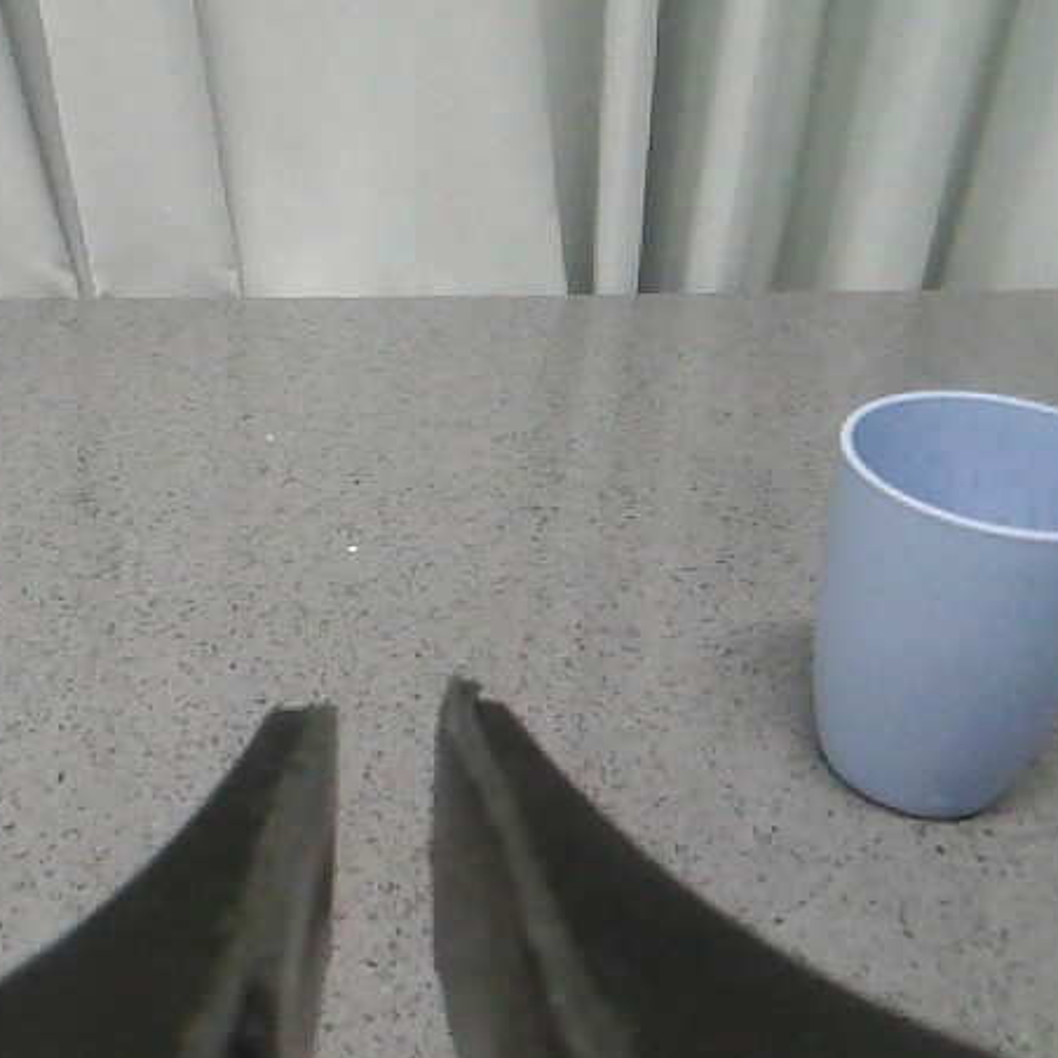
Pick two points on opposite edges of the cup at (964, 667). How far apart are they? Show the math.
True size ≈ 12.1 cm
Edge pixels: (946, 817), (997, 395)
Size in pixels = sqrt((997 - 946)^2 + (817 - 395)^2) = 425 px
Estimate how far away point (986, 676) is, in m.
0.295
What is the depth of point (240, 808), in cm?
9.5
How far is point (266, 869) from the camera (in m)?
0.084
